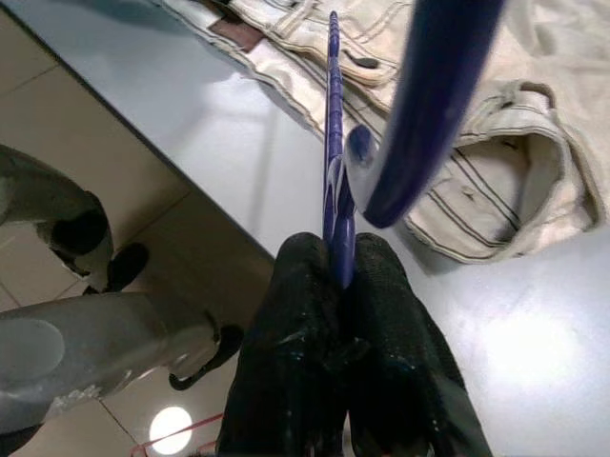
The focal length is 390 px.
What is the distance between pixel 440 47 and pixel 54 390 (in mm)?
402

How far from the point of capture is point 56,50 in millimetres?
263

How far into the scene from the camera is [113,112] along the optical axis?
0.251 meters

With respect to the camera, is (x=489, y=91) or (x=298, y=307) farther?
(x=489, y=91)

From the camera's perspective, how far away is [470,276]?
0.232 metres

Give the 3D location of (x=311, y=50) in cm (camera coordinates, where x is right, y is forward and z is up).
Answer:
(0.4, 26.6, 12.1)

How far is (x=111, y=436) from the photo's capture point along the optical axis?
0.809 meters

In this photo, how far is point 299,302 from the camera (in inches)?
2.53

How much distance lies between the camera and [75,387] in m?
0.343

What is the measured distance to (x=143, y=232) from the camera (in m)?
0.949

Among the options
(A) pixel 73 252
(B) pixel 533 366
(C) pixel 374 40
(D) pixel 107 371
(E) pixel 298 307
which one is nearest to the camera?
(E) pixel 298 307

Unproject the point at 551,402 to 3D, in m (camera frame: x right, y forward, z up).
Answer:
(0.138, 0.215, -0.099)

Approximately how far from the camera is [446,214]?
0.234 m

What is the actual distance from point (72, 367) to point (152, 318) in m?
0.108

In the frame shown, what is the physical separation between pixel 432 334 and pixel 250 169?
0.197 m

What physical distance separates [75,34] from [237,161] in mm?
152

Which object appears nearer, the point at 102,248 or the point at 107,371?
the point at 107,371

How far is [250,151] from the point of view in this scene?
0.250 m

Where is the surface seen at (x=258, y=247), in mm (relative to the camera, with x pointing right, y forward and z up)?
(-27, 226, -13)

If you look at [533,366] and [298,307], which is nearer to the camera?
[298,307]

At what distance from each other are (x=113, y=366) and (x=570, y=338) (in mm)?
379

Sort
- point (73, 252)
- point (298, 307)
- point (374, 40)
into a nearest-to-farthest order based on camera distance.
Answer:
1. point (298, 307)
2. point (374, 40)
3. point (73, 252)

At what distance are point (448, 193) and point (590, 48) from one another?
0.682 feet
